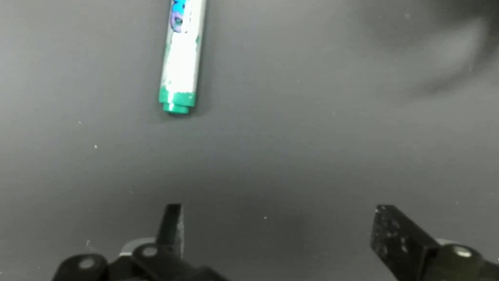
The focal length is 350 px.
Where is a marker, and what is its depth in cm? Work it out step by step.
Location: (183, 63)
Edge pixels: (164, 54), (199, 58)
Size in the image = √((199 − 164)² + (58 − 54)²) = 35 px
True size ≈ 1.9 cm
Distance = focal length × true size ÷ size in the image = 350 × 1.9 ÷ 35 = 19.0 cm
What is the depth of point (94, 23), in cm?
19.3
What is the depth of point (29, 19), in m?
0.19
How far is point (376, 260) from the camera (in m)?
0.24
